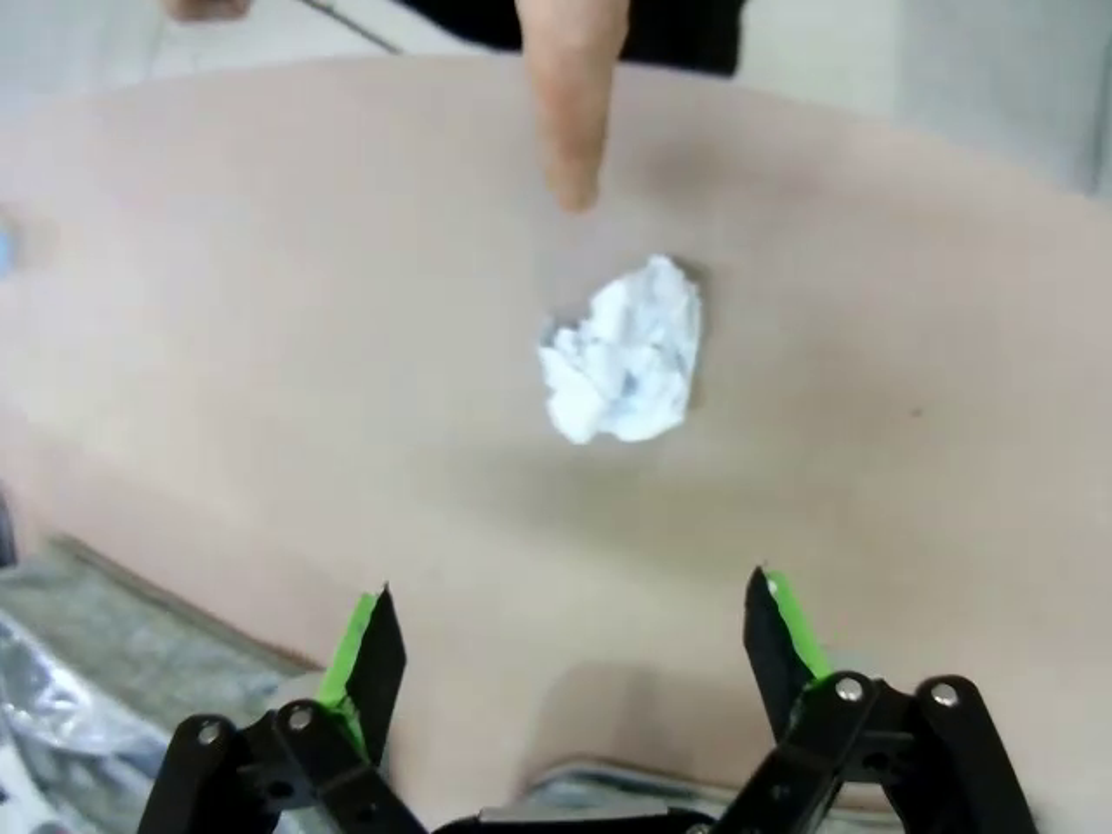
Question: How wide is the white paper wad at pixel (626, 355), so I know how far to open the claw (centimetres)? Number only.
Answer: 5.4

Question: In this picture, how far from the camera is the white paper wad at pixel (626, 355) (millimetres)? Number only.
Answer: 199

